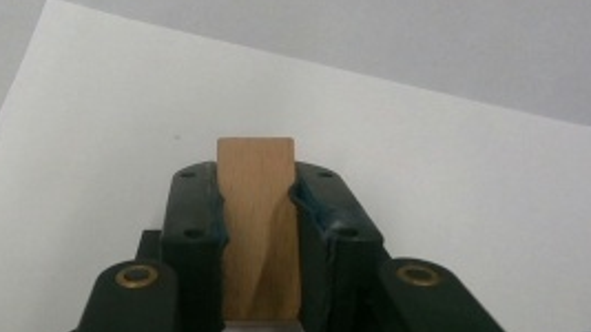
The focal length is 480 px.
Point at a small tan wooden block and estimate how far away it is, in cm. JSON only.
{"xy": [255, 158], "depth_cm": 10.1}
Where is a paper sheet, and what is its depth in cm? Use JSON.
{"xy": [488, 184], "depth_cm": 11.4}
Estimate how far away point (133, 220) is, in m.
0.115
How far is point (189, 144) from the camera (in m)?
0.119
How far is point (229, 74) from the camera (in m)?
0.123
